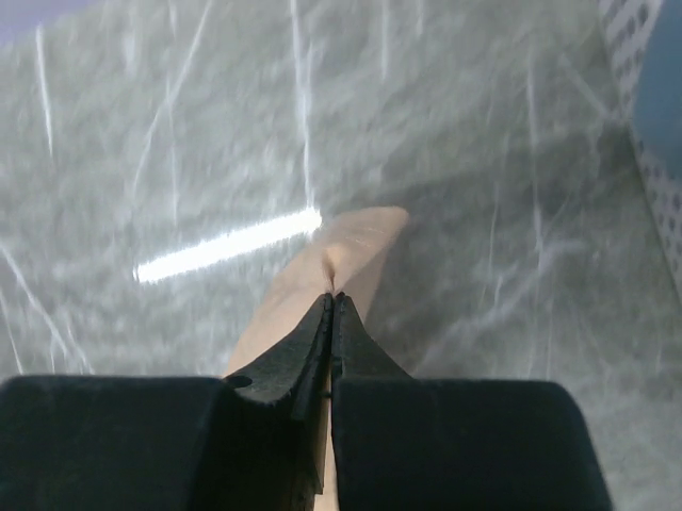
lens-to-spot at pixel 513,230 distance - 8.3 inches.
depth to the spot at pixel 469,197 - 8.3 inches.
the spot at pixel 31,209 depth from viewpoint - 9.6 inches.
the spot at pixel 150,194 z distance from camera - 9.2 inches.
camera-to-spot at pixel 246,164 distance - 8.8 inches.
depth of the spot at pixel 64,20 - 8.7 inches.
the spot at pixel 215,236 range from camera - 9.1 inches.
